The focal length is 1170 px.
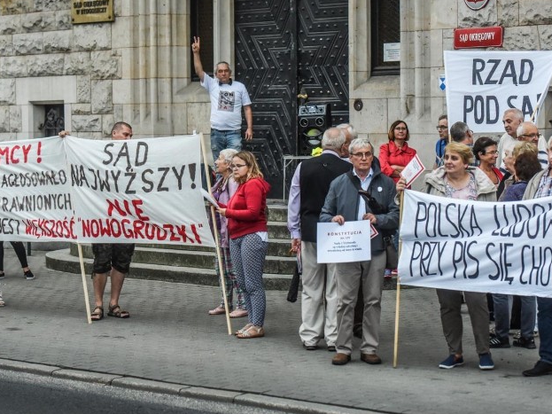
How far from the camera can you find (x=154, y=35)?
18030 mm

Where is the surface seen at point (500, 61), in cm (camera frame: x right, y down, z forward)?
(234, -151, 1218)

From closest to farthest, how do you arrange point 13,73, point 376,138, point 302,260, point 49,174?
point 302,260, point 49,174, point 376,138, point 13,73

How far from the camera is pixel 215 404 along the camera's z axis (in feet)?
28.8

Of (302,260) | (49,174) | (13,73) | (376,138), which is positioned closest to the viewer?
(302,260)

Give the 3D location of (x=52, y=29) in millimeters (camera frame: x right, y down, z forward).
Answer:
(-3647, -2895, 19010)

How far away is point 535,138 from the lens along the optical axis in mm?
11375

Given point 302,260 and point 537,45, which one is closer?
point 302,260

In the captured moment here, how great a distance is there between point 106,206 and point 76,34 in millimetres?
7022

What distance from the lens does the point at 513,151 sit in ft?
34.8

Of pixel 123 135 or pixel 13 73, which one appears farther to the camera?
pixel 13 73

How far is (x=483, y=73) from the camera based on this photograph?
40.0 feet

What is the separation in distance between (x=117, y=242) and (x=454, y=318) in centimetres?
413

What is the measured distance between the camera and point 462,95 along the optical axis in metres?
12.2

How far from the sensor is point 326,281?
1089 centimetres

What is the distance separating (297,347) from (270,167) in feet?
23.8

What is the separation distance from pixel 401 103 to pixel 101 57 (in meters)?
5.29

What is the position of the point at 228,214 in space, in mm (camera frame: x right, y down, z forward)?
(-462, 68, 11253)

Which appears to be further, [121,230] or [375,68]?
[375,68]

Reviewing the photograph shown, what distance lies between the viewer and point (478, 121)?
12.2 m

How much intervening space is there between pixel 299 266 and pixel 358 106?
5.67 metres

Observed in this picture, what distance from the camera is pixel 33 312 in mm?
13170

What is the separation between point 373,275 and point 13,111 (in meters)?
11.1
